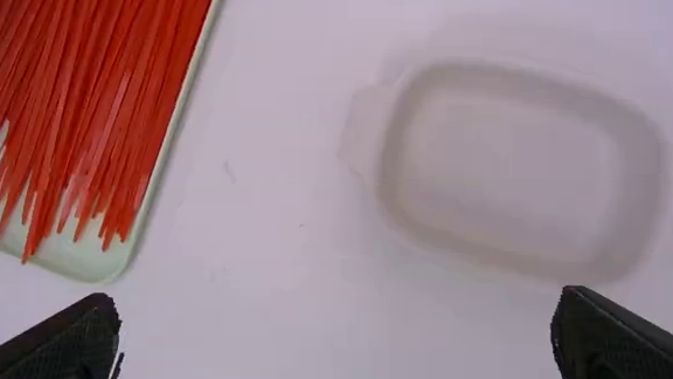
Where in the image do you see a white dish, and how far from the camera (in centimeters)?
Answer: column 520, row 166, 33.7 cm
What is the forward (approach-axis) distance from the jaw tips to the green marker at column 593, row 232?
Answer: This image doesn't seem to have a green marker in it.
